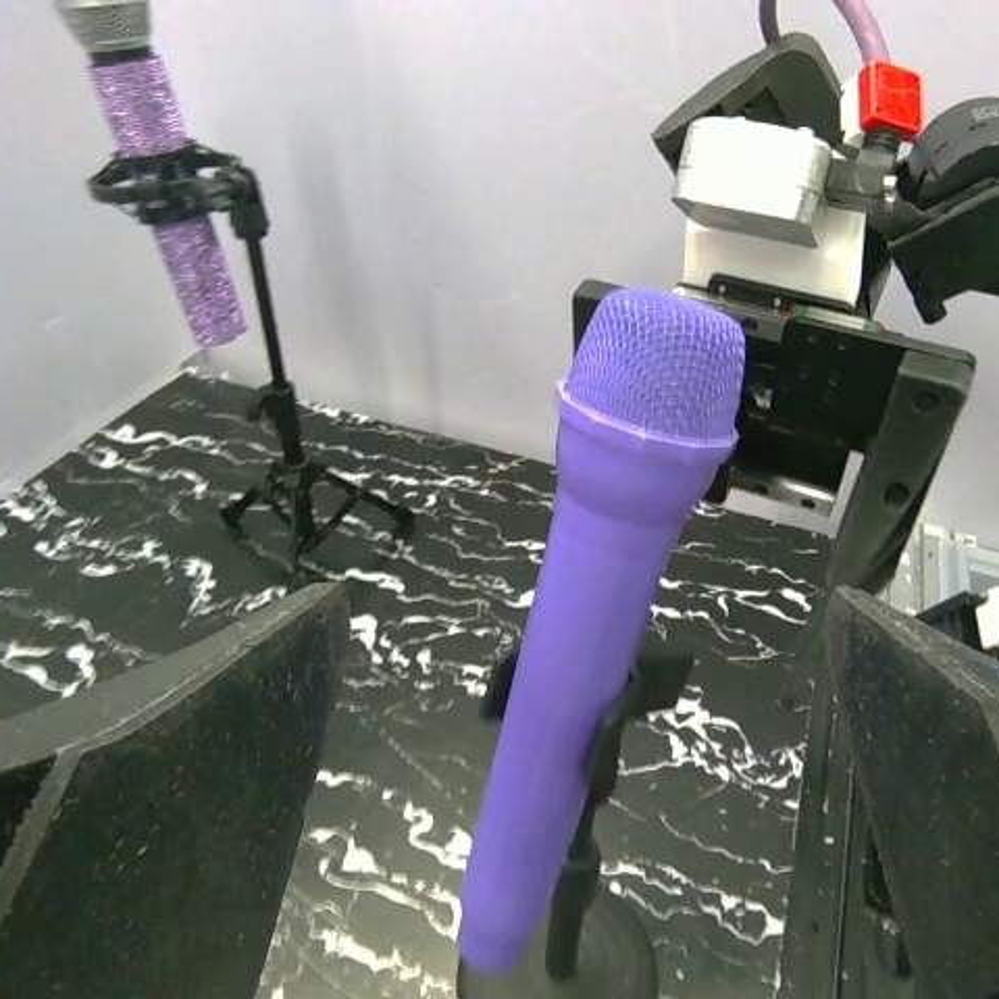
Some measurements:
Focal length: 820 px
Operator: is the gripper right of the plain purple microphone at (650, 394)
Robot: Nope.
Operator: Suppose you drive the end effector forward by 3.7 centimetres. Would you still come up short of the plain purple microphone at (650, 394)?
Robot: Yep.
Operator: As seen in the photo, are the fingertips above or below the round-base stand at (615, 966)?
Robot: In the photo, the fingertips are above the round-base stand at (615, 966).
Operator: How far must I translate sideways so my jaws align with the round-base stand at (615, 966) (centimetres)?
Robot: Taken left-right from the claw, the round-base stand at (615, 966) is located 1.2 centimetres right.
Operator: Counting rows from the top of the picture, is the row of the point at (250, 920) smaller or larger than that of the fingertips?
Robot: The row number is larger for the point at (250, 920).
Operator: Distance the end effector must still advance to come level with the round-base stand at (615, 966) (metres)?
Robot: The approach depth from the fingertips to the round-base stand at (615, 966) is about 0.012 metres.
